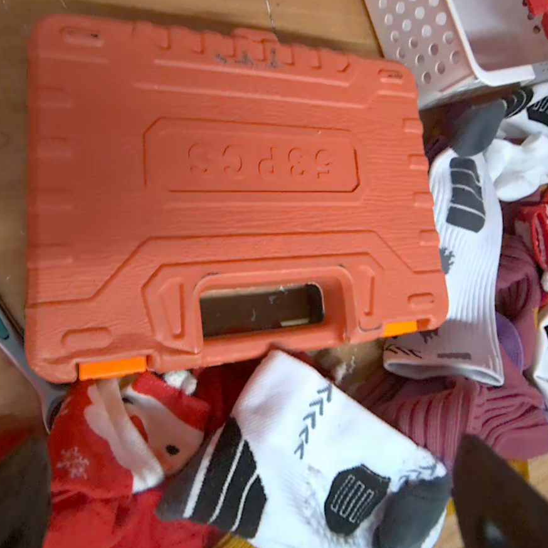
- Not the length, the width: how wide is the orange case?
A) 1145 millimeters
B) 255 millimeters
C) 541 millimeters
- B) 255 millimeters
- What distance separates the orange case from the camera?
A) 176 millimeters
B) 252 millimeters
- B) 252 millimeters
